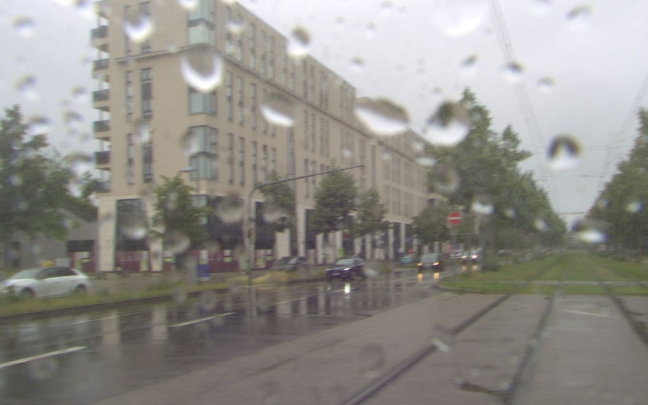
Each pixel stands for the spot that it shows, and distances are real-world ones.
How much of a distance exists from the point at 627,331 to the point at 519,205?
40.0m

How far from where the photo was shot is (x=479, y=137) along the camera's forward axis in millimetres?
31320

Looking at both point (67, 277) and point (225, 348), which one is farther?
point (67, 277)

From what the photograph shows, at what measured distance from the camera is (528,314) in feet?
42.9

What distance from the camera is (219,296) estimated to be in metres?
28.1

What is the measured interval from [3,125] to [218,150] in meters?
35.7

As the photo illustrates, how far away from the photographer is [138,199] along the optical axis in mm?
55673

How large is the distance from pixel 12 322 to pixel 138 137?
41749 mm

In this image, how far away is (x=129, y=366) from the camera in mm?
7841

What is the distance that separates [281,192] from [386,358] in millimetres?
28903

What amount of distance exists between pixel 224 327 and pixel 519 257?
51.3 m

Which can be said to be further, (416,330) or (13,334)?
(13,334)

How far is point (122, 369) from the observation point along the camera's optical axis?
783cm

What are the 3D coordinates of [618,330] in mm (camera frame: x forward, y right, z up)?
(10309, 5327, -2231)

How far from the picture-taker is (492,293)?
19774mm

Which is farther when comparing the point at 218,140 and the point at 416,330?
the point at 218,140

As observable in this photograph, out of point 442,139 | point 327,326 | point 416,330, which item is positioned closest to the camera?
point 416,330

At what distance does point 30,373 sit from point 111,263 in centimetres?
5176

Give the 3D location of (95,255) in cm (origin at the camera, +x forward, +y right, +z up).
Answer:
(5752, -2265, -506)

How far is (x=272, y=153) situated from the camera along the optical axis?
210 ft

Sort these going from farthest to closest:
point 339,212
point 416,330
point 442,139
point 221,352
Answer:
point 339,212 → point 442,139 → point 416,330 → point 221,352

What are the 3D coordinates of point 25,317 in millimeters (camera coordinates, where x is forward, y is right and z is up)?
(16483, -8538, -3174)

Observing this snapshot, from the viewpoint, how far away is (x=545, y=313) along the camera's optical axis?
1359 centimetres
